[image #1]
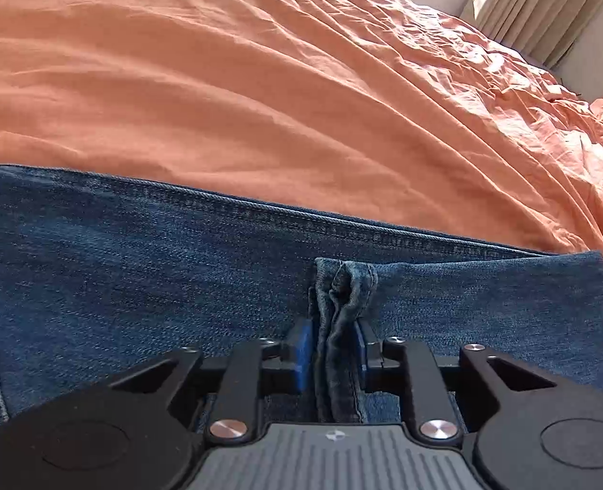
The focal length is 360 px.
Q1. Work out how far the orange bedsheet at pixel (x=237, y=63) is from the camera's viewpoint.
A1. 26.6 centimeters

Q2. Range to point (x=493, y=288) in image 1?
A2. 19.9 centimeters

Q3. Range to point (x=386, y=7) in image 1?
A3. 54.8 centimeters

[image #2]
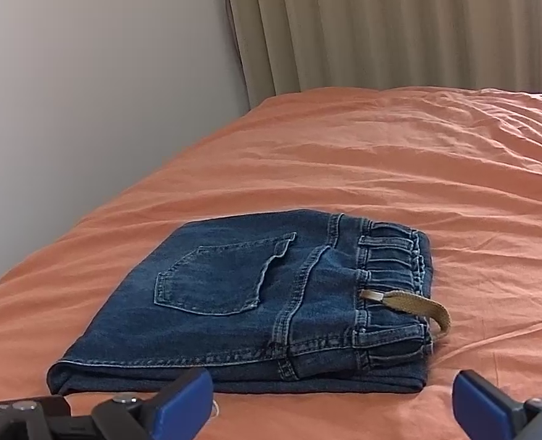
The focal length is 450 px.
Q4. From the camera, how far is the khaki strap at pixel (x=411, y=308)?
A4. 33.4 centimeters

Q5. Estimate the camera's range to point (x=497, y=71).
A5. 145.6 centimeters

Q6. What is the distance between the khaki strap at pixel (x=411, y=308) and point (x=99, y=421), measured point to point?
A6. 29.2 centimeters

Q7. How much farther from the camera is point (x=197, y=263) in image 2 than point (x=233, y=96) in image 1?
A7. 22.4 centimeters

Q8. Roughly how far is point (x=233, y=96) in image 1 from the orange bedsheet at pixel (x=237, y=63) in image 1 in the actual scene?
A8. 5.0 centimeters

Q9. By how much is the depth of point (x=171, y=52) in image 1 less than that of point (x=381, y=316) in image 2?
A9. 7.9 centimeters

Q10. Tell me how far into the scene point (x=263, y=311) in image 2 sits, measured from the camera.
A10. 35.4 centimeters

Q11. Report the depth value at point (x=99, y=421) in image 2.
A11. 8.1 centimeters

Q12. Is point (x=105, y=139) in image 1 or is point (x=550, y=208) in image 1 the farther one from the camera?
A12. point (x=550, y=208) in image 1

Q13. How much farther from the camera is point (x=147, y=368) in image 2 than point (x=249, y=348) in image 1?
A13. 24.7 centimeters

